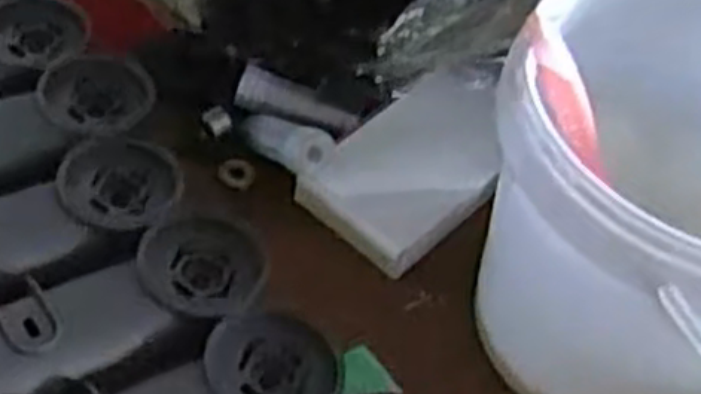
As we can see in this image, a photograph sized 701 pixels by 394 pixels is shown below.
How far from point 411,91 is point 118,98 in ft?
0.546

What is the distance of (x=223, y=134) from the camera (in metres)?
0.614

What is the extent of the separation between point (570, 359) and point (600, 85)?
5.57 inches

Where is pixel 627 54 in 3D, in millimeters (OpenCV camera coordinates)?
(130, -68, 529)

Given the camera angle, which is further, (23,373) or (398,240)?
(398,240)

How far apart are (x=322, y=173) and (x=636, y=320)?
0.637 ft

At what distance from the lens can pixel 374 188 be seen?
58.4cm

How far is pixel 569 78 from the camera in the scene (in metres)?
0.456

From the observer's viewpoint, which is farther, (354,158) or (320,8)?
(320,8)

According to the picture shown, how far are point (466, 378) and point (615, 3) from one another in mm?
198

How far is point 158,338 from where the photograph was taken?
507mm

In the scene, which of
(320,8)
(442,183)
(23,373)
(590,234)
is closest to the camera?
(590,234)

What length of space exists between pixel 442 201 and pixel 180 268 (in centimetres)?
14.3

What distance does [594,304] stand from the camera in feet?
1.445

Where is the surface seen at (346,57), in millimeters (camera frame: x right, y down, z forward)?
(-3, -85, 657)

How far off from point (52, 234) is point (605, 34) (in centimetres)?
28.7

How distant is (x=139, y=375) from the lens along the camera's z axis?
1.608ft

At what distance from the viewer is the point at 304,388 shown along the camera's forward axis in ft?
1.661

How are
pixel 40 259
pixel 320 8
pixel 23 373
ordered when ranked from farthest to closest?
1. pixel 320 8
2. pixel 40 259
3. pixel 23 373

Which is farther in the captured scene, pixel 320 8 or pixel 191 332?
pixel 320 8

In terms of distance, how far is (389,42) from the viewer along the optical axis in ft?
2.100

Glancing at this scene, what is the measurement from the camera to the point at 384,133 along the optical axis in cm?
60.9

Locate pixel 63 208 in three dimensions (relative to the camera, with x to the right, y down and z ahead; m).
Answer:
(-0.150, 0.006, 0.547)
